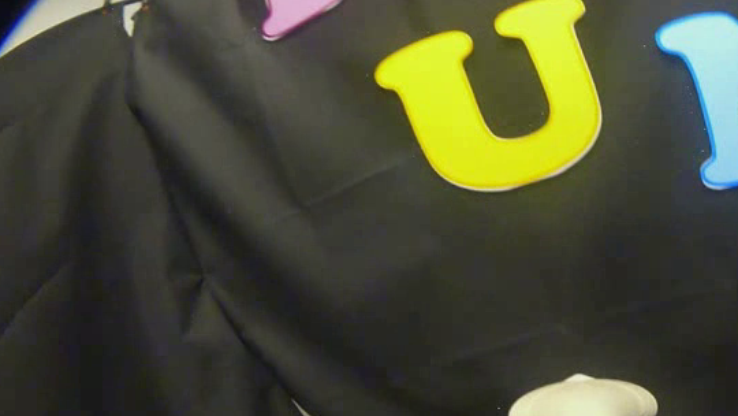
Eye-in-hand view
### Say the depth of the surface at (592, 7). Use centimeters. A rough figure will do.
Around 55 centimeters.

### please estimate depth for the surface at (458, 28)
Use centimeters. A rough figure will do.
It's about 62 centimeters away.

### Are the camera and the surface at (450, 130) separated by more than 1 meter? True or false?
false

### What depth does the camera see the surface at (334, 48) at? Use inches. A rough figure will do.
That's 27 inches.

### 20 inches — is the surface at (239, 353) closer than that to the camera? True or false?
false

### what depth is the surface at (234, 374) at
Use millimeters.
Depth: 766 millimeters.

